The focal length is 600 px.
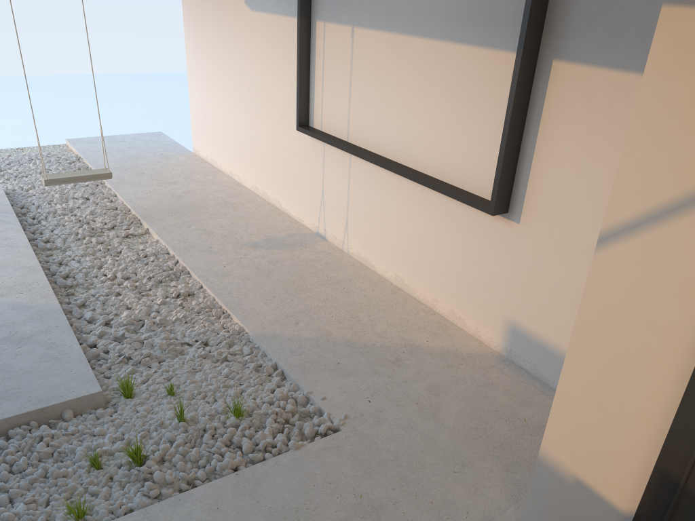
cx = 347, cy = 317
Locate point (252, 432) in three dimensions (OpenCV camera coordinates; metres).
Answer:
(-0.41, 0.49, 2.56)

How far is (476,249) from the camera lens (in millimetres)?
3204

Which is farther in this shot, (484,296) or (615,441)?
(484,296)

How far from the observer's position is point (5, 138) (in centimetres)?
925

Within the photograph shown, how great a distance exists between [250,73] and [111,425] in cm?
339

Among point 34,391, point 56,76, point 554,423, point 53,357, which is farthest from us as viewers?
point 56,76

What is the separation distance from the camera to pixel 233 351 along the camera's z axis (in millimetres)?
3176

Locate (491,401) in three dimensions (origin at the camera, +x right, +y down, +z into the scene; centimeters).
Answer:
(69, 40, 286)

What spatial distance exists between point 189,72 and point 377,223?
333cm

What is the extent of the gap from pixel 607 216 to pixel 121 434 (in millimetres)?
2059

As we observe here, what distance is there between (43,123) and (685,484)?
11228 millimetres

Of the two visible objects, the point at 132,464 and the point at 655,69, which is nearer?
the point at 655,69

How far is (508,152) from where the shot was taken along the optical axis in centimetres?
277

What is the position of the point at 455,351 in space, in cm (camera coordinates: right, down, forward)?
(58, 19, 323)

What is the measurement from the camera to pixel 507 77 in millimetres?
2746

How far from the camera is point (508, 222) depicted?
117 inches

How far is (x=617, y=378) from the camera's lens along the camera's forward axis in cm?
169

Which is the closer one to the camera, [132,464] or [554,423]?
[554,423]

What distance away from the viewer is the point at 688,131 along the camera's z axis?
1375 millimetres

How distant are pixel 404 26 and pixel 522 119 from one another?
0.97 meters

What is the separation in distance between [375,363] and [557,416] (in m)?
1.29

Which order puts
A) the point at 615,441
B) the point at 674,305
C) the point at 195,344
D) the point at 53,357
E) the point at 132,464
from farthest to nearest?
the point at 195,344
the point at 53,357
the point at 132,464
the point at 615,441
the point at 674,305

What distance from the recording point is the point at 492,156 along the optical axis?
9.62ft
